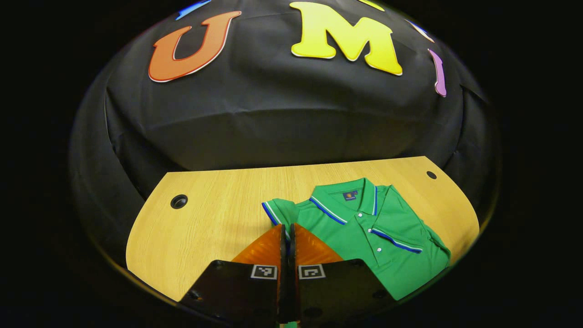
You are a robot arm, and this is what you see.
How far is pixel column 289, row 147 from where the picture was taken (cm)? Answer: 39.7cm
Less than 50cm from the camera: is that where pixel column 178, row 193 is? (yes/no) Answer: yes
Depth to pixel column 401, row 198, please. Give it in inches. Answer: 10.7in
